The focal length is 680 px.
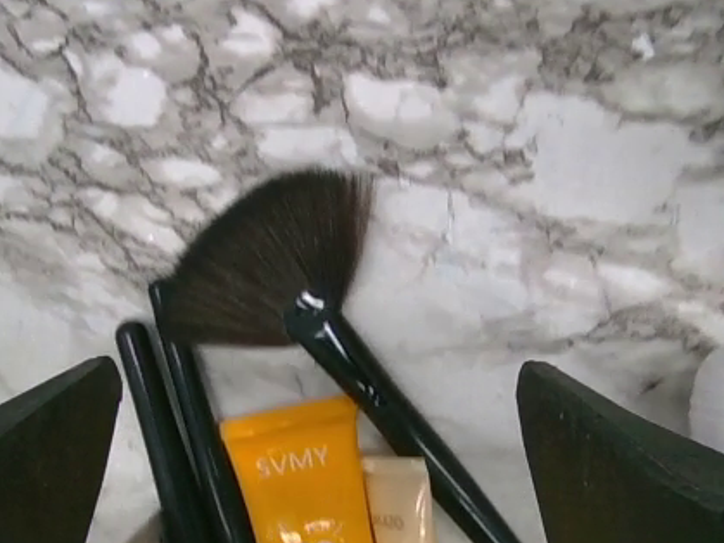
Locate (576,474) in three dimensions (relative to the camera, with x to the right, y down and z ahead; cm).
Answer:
(3.6, 3.4, 11.3)

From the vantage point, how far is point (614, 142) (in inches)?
8.97

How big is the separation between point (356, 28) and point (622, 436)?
17.4cm

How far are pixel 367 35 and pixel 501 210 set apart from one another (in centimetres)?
7.4

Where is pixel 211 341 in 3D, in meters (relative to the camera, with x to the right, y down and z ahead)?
(-0.050, 0.023, 0.224)

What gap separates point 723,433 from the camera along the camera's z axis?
19.4 centimetres

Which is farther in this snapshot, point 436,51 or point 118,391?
point 436,51

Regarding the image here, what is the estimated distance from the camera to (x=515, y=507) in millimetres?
224

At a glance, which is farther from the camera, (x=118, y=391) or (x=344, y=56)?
(x=344, y=56)

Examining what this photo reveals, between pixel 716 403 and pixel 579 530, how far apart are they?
0.359 ft

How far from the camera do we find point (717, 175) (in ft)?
0.74

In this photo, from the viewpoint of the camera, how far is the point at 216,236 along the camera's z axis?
0.742 feet

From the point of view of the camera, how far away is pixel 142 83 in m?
0.23

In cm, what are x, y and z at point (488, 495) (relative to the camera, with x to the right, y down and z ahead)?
(4.2, 7.4, 22.4)

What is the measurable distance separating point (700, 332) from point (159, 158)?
19.0 centimetres

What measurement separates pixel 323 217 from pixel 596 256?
0.300ft

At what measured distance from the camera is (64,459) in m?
0.12

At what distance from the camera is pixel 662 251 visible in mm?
226

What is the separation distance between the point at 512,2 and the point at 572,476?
171 mm

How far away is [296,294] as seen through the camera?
0.718ft

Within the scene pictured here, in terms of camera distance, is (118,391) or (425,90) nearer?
(118,391)
